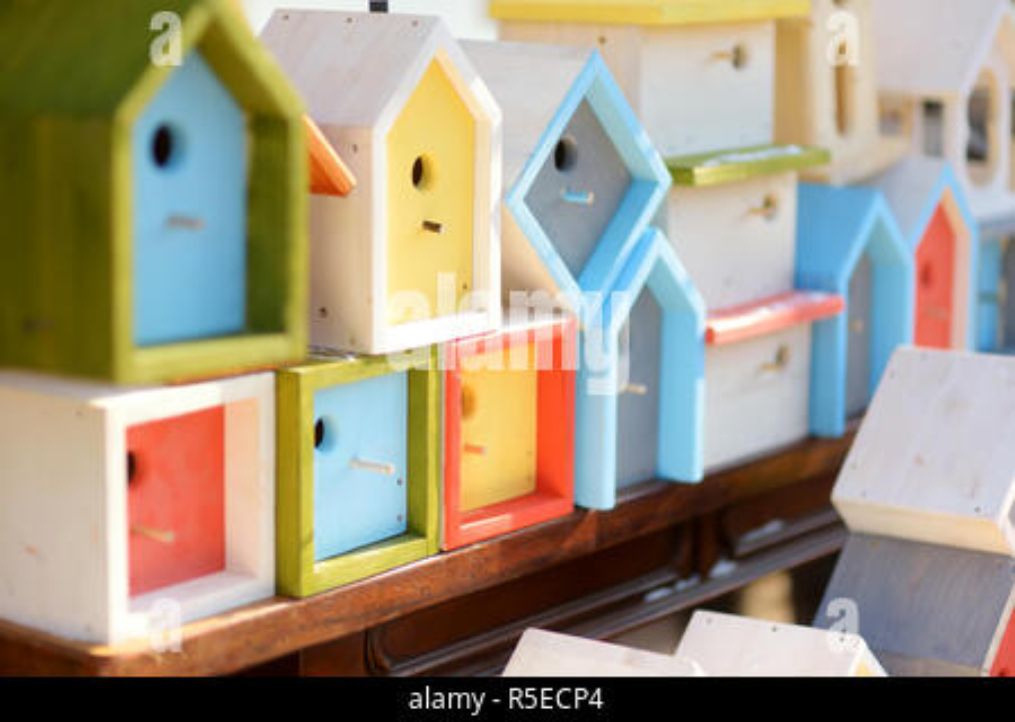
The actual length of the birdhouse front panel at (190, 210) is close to 0.19 m.
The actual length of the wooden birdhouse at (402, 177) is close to 0.24 m.
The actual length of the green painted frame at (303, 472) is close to 0.17 m.
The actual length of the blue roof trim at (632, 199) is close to 0.20 m.
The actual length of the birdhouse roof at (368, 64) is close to 0.16 m.
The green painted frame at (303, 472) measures 0.12 m across.
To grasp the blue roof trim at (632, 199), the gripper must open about 0.12 m.
